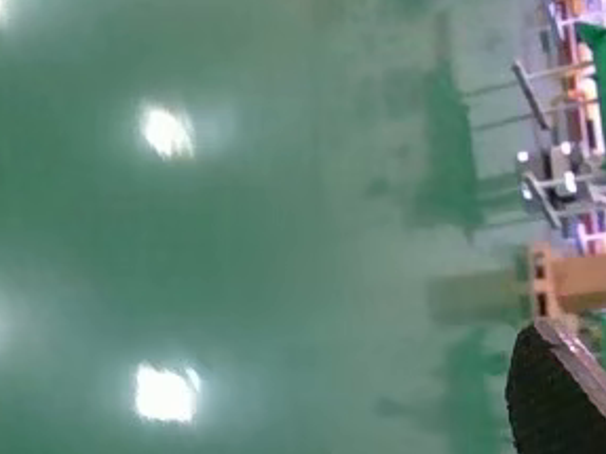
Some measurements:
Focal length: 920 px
### From the camera, how far is the point at (x=545, y=68), in m?
around 6.65 m

### Measure how far the point at (x=148, y=22) and the point at (x=165, y=32) are from each other. (in m)
around 0.08 m

### From the camera, how far is the point at (x=531, y=222), in m?
around 6.28 m

